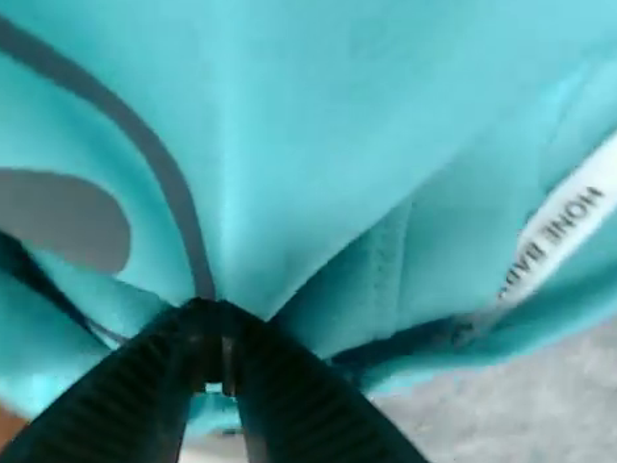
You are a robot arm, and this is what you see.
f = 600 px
camera-to-surface at [183, 343] distance: 0.116 meters
sensor-to-surface at [346, 424] distance: 0.096 meters
the surface at [458, 251] z-depth: 0.123 meters
the surface at [449, 279] depth (from camera): 0.128 meters
